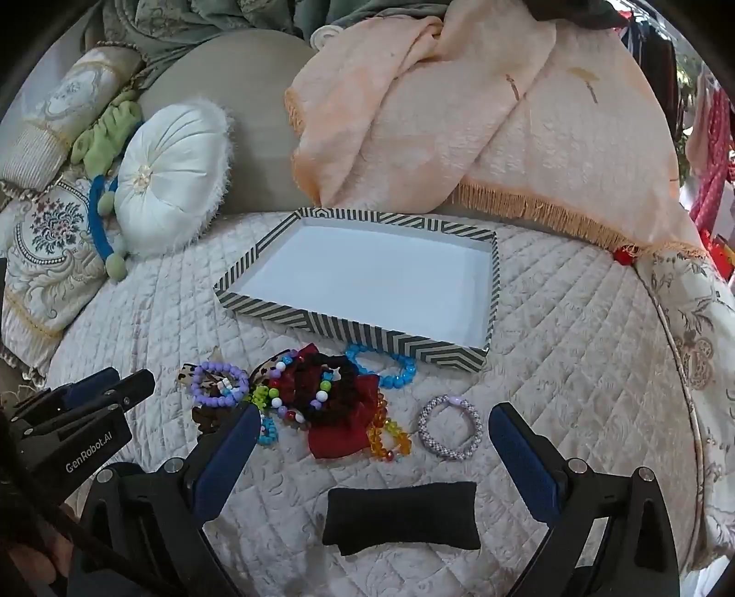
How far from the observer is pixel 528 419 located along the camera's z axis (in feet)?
0.730

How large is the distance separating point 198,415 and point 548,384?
1.118 feet

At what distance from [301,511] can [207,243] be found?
0.525 metres

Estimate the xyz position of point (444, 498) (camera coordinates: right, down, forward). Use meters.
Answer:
(0.051, 0.118, 0.163)

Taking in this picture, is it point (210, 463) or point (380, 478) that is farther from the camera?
point (380, 478)

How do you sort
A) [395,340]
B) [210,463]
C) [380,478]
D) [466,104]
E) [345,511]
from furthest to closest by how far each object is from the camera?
[466,104] → [395,340] → [380,478] → [345,511] → [210,463]

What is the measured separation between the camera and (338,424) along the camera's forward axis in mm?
211

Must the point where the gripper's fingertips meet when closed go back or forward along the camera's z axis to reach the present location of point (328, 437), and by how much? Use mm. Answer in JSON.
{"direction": "forward", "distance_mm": 76}

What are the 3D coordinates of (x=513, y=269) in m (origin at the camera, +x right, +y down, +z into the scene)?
(0.205, -0.081, 0.364)

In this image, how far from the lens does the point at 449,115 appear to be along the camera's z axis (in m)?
0.351

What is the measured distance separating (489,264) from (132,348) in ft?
1.769

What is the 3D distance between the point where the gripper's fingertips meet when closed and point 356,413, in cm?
9.6

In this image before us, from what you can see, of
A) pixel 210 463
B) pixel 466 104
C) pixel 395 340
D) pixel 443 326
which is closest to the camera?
pixel 210 463

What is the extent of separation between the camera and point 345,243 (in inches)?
16.80

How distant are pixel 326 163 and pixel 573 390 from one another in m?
0.513

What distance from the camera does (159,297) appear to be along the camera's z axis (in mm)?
394

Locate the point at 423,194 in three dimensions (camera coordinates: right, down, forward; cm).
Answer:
(9.2, -22.5, 44.1)

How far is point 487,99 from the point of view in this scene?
31.4 centimetres

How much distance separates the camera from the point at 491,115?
321 millimetres

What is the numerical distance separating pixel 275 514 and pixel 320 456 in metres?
0.067

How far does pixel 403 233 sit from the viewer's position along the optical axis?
426 millimetres

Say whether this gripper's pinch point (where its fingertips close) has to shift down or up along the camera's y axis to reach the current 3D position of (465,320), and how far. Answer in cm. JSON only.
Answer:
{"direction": "up", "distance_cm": 4.2}

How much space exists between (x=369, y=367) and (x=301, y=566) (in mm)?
197

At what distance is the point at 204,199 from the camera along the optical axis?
1.483 ft

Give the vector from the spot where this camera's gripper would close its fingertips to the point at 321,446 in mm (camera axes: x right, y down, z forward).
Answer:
(-38, 56, 73)

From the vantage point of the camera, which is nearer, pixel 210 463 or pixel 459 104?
pixel 210 463

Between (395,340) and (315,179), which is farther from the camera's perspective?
(315,179)
